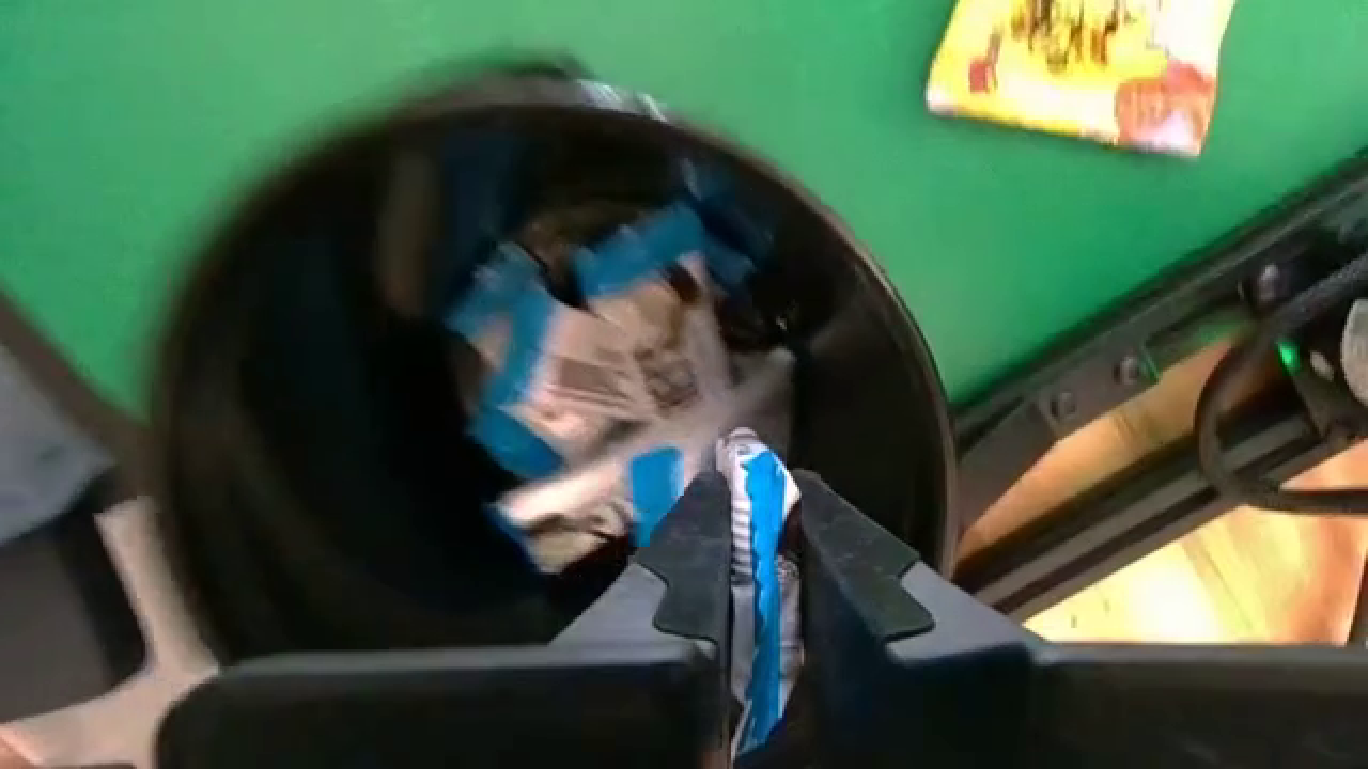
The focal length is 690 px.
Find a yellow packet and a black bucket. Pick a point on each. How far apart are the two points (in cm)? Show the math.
Yellow packet: at (1080, 67), depth ≈ 20.2 cm
Black bucket: at (338, 552), depth ≈ 16.2 cm
Difference across the image ≈ 23.8 cm
Depth difference = 20.2 - 16.2 = 4.0 cm
Straight-line distance = √(difference across the image² + depth difference²) = √(23.8² + 4.0²) = 24.1 cm
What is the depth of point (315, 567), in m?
0.155
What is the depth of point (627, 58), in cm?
21.1
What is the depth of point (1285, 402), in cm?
22.1
